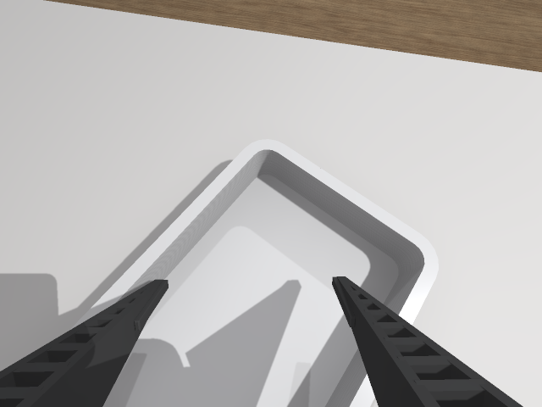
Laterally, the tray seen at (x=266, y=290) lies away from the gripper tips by 0.7cm to the right.
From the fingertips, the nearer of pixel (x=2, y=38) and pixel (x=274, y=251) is pixel (x=274, y=251).
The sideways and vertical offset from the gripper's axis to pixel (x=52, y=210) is 12.2cm to the left and 2.3cm up.
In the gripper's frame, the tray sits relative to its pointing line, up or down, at 1.6cm down.
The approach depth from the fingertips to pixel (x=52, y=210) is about 4.6cm.
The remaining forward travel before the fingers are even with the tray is 2.1cm.
